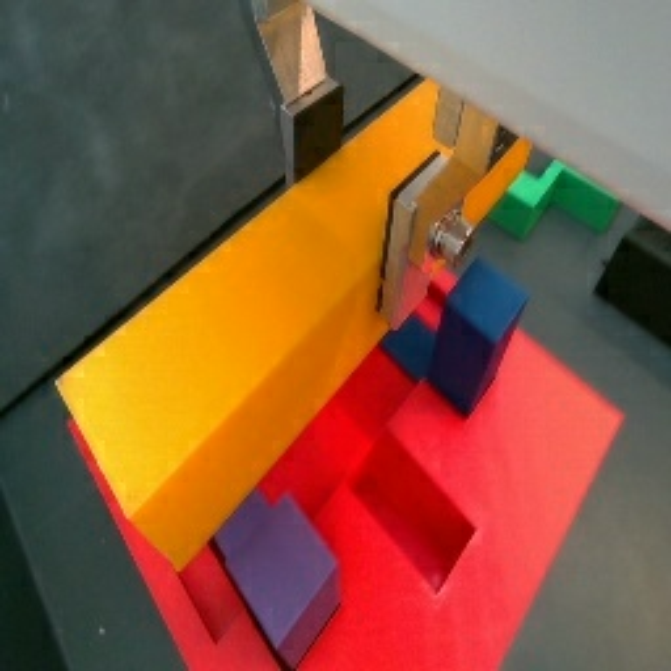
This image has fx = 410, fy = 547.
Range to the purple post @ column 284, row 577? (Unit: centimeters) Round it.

15 centimeters

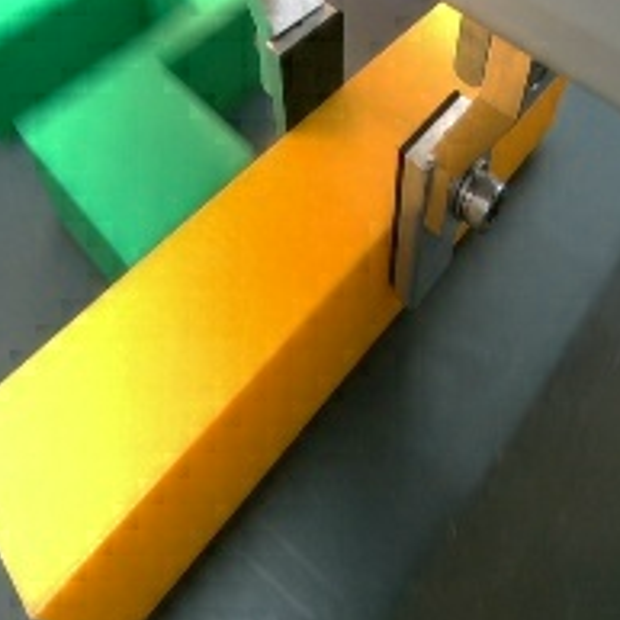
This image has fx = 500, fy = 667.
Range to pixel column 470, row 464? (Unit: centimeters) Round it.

14 centimeters

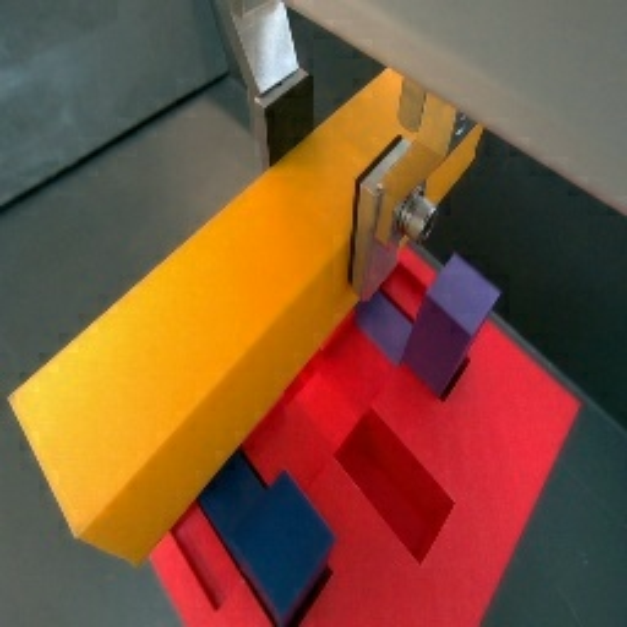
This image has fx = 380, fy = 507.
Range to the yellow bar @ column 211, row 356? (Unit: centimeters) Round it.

10 centimeters

